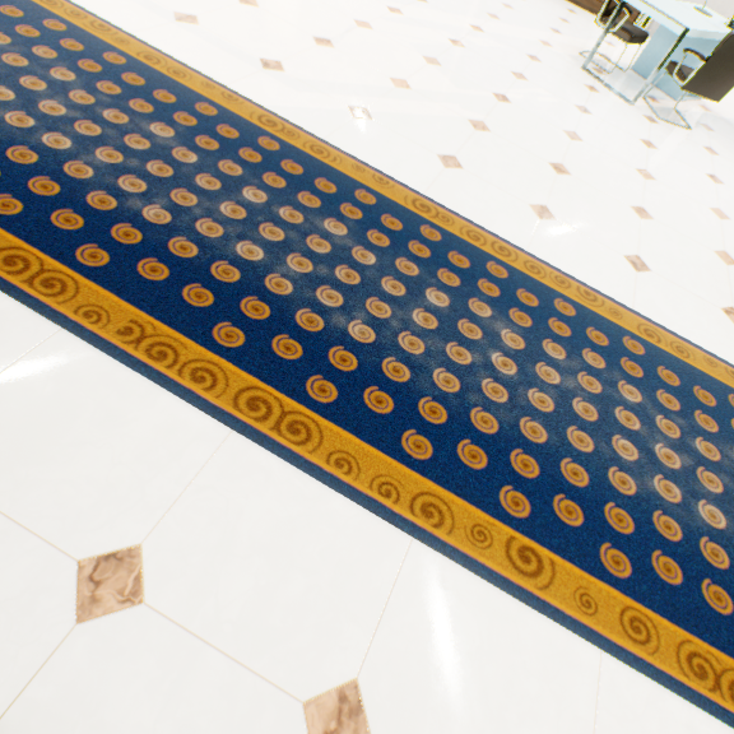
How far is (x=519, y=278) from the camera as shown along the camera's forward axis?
93.2 inches

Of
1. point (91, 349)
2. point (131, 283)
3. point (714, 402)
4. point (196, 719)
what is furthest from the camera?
point (714, 402)

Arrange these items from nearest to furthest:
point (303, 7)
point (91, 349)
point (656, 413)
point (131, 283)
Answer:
point (91, 349), point (131, 283), point (656, 413), point (303, 7)

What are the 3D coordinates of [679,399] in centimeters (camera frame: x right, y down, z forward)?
(169, 17, 216)

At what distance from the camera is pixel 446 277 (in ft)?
7.26

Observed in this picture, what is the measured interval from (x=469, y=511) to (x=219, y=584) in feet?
2.91

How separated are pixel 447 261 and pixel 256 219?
1052mm

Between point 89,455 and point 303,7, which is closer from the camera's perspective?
point 89,455

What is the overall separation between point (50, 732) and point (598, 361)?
2.48m

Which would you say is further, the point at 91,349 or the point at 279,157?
the point at 279,157

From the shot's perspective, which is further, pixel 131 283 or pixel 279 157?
pixel 279 157

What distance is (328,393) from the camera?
1663 mm

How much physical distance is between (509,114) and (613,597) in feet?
12.4

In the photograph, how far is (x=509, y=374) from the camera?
1.96 m

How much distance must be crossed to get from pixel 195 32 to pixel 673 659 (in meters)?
4.45

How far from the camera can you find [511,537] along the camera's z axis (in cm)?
153

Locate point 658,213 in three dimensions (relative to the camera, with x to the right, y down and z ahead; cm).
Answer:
(242, -127, 329)

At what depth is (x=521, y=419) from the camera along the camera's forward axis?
1.83m

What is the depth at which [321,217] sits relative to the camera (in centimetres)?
222

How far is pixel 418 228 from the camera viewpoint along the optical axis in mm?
2378

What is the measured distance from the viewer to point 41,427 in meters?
1.36

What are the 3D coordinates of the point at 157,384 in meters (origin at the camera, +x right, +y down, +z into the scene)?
(-0.77, 0.06, 1.52)

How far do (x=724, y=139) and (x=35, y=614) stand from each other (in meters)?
7.26
